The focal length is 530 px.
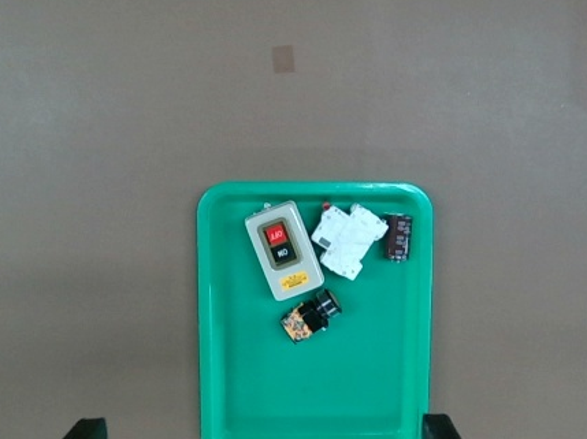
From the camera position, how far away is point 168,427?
0.643m

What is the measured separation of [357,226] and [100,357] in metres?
0.345

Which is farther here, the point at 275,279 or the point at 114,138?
the point at 114,138

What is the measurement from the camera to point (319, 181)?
0.614 meters

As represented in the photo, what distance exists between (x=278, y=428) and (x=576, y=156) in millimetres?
479

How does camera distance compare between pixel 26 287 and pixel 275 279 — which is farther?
pixel 26 287

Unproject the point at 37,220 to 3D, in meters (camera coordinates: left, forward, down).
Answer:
(0.299, 0.621, 0.002)

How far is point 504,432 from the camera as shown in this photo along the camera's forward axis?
0.640 metres

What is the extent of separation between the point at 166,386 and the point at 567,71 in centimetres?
59.7

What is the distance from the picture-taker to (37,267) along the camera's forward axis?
2.054 ft

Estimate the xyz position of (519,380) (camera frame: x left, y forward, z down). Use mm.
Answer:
(-274, 634, 196)

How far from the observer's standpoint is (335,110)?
0.607 meters

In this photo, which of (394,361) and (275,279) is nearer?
(275,279)

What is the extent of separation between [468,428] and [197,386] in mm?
334

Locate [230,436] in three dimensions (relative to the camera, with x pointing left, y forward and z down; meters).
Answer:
(0.075, 0.631, 0.261)

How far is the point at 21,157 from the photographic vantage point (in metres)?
0.615

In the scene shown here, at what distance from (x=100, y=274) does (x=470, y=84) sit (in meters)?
0.482

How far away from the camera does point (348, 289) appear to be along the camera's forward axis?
623 mm

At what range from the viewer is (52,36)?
60.2 centimetres

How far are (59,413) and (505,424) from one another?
54.5 centimetres

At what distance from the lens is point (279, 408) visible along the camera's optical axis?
638 millimetres
